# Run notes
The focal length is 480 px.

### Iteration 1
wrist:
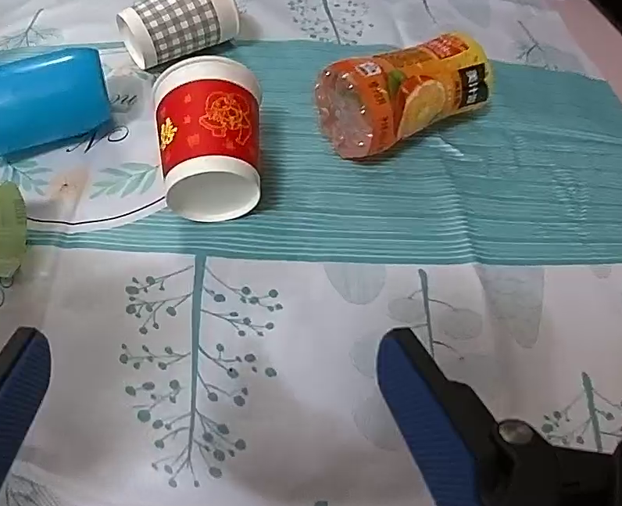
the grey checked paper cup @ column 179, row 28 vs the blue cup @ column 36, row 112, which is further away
The grey checked paper cup.
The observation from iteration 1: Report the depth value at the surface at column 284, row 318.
249 millimetres.
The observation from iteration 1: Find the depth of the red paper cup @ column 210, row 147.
239 millimetres.

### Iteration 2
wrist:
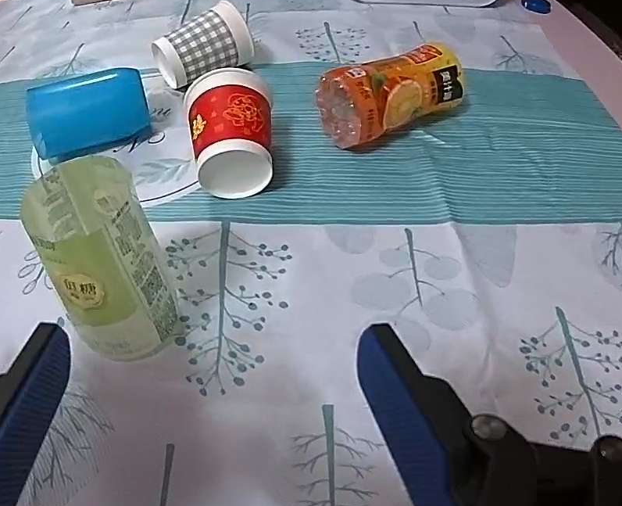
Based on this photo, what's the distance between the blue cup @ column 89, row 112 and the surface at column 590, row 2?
3558 millimetres.
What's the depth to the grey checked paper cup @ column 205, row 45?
410 millimetres.
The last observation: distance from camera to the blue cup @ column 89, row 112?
342 millimetres.
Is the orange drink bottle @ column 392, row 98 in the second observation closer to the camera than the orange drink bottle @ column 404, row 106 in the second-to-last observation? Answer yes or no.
No.
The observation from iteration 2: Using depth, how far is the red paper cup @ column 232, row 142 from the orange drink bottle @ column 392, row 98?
134 millimetres.
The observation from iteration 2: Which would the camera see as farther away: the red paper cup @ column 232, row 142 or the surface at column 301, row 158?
The surface at column 301, row 158.
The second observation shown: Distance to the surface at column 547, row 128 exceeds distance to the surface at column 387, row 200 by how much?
68 millimetres.
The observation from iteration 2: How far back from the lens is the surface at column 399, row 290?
299 millimetres.
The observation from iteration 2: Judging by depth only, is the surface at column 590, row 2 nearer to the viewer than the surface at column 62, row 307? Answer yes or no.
No.
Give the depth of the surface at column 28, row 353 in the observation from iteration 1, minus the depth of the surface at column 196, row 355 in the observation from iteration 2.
-169 millimetres.
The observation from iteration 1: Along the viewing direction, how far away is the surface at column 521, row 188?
320 millimetres.
